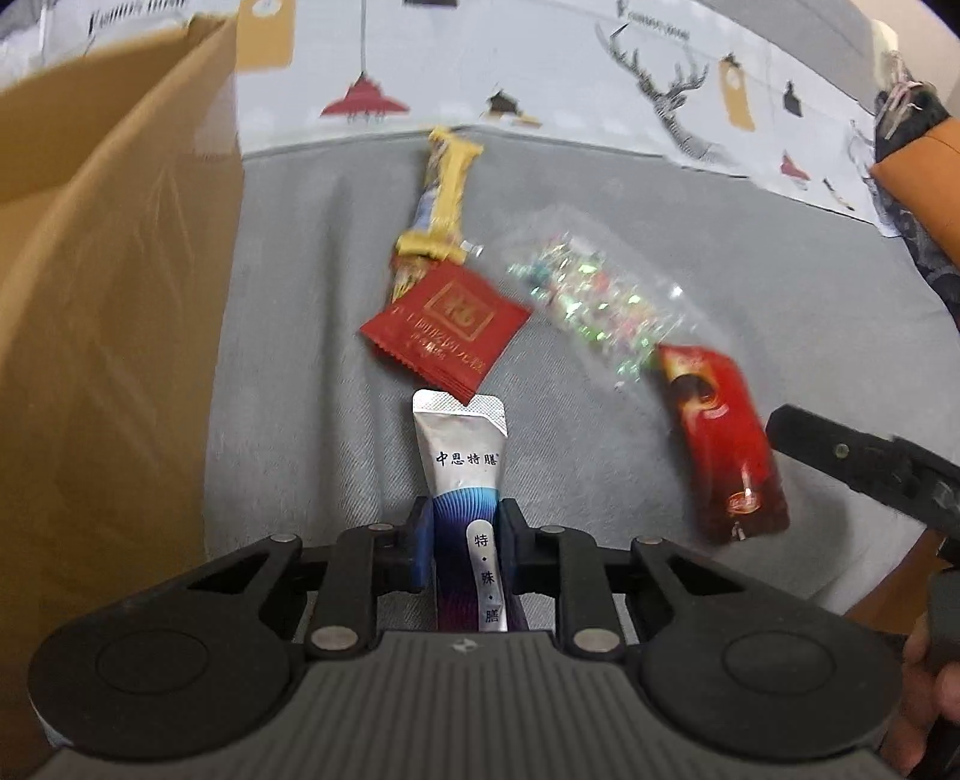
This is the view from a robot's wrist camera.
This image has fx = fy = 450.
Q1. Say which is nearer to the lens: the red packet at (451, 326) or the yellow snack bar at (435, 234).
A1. the red packet

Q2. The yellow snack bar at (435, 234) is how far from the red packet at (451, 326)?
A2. 6.8 cm

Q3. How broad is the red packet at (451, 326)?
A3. 5.2 cm

